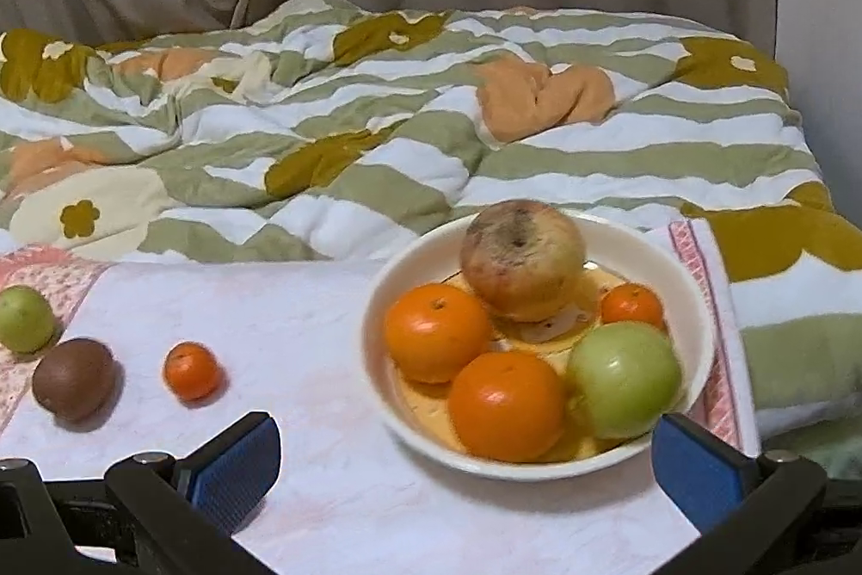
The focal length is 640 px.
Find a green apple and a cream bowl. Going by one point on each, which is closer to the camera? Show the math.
Green apple: pixel (622, 366), depth ≈ 28.1 cm
Cream bowl: pixel (622, 250), depth ≈ 40.5 cm
Compare the depths: 28.1 < 40.5
Closer to the camera: green apple
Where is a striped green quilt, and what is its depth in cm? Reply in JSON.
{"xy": [330, 129], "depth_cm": 98.2}
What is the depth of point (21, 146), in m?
0.976
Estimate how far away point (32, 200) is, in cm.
85.6
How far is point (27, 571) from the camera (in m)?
0.054
